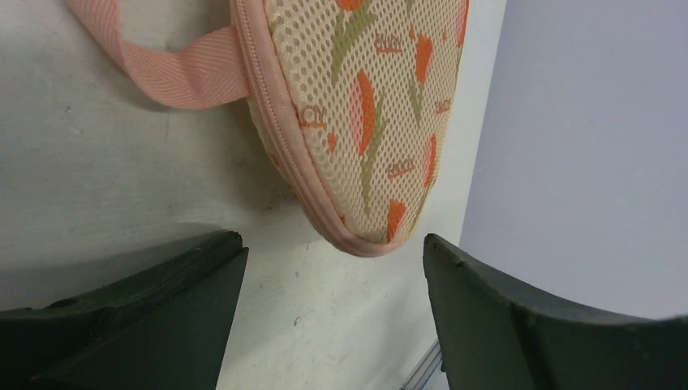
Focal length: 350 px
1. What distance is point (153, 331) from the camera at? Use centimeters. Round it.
Close to 8 cm.
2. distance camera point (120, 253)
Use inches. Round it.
Estimated at 4 in.
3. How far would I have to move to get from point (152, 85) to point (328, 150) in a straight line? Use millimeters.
Looks like 53 mm.
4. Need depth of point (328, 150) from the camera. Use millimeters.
114 mm from the camera.
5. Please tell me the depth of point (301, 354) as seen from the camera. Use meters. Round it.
0.22 m from the camera.
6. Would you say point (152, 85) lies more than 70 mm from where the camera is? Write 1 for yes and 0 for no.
1
